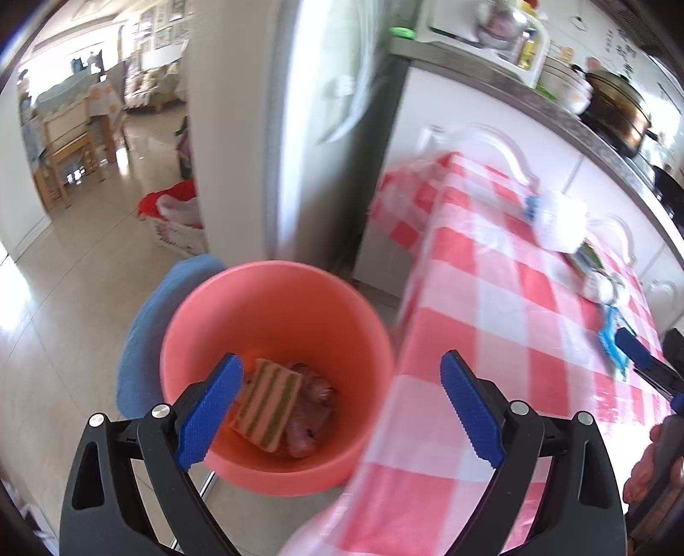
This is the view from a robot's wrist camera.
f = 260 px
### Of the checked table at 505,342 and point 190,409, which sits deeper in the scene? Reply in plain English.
My answer is the checked table at 505,342.

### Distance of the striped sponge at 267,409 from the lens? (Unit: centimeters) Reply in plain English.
Estimated at 33.3 cm.

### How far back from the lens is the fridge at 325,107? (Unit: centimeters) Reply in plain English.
Estimated at 37.0 cm.

